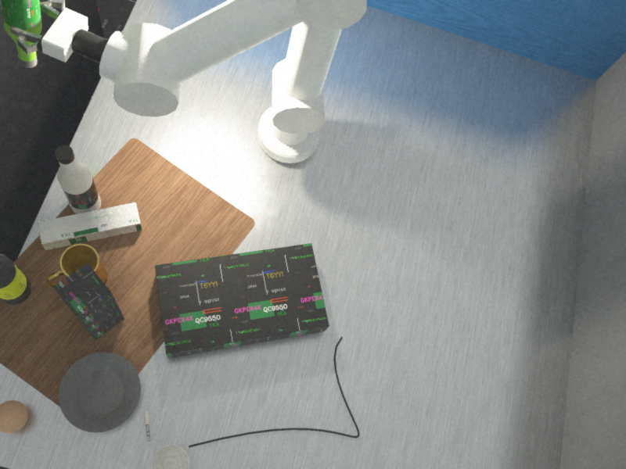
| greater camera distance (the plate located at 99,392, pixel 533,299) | Pixel 533,299. |
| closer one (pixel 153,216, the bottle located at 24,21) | The bottle located at 24,21. |
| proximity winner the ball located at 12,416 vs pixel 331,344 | The ball located at 12,416. |
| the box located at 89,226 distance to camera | 4 feet. |
